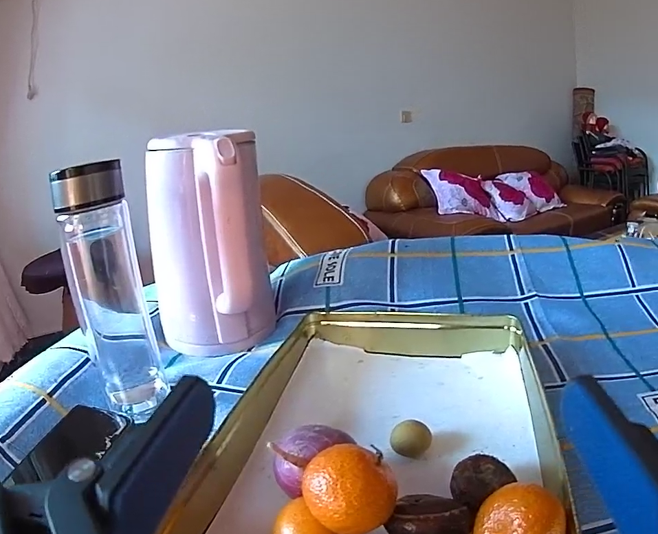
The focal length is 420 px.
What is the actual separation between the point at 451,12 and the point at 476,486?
11.795 feet

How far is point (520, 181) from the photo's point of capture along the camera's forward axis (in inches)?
111.08

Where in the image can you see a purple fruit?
[302,450]

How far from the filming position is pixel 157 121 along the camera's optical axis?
85.67 inches

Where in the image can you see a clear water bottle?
(106, 299)

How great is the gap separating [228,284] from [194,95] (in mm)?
2241

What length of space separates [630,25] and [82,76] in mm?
4885

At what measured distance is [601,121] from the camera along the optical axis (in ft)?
11.209

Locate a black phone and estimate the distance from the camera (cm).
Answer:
(69, 443), 27.3 cm

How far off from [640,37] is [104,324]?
16.091 ft

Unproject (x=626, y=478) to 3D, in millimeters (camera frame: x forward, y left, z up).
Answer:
(62, -59, -44)

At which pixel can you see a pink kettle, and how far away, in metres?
[206, 244], 0.388 metres

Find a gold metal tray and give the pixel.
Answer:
(443, 387)

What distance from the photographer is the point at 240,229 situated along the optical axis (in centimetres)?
35.7

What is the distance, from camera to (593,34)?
345.0 centimetres

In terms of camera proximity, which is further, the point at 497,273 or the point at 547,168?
the point at 547,168

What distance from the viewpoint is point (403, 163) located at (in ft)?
9.621

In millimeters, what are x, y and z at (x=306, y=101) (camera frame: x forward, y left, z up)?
(2562, 166, 1061)

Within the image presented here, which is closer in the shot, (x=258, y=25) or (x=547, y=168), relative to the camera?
(x=258, y=25)

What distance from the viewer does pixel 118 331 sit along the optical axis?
1.008 feet

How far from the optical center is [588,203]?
2.944m

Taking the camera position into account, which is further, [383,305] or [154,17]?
[154,17]
